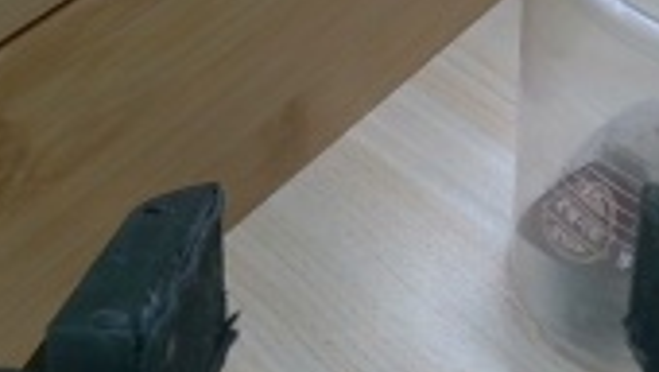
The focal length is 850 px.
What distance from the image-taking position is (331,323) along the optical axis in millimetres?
169

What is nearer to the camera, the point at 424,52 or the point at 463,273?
the point at 463,273

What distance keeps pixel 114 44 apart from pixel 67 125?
0.014 m

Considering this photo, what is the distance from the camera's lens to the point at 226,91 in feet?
0.504

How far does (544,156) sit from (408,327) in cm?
5.7

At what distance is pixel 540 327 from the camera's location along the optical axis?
0.163 m

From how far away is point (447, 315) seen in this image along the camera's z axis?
168 millimetres

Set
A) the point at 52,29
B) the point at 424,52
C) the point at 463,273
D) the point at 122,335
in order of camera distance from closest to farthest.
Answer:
the point at 122,335
the point at 52,29
the point at 463,273
the point at 424,52

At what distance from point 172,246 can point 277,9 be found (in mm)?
77

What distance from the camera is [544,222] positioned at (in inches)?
5.33

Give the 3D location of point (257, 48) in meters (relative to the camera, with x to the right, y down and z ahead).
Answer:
(-0.013, -0.025, 0.154)

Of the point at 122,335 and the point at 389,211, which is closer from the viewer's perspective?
the point at 122,335

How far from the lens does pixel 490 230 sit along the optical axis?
0.179m

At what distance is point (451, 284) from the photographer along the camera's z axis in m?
0.173

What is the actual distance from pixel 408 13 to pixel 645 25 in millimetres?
108

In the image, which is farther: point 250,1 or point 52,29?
point 250,1

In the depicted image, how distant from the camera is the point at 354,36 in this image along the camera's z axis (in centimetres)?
17.6

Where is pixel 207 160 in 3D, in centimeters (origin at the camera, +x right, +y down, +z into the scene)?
(-2.3, -0.5, 16.2)

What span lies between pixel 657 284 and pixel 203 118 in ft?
0.291

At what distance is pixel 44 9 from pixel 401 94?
0.105 m

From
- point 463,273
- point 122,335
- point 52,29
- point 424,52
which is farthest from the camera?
point 424,52

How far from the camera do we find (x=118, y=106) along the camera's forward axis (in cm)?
13.5

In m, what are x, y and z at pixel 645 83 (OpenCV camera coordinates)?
(0.034, -0.011, 0.091)
